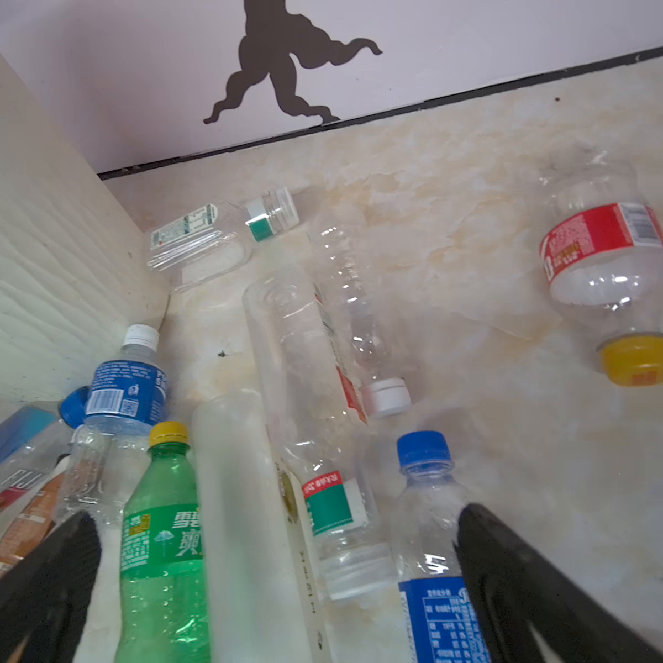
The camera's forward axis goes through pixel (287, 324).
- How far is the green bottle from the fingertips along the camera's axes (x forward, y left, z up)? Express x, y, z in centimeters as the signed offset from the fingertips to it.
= (13.0, 6.9, -9.9)
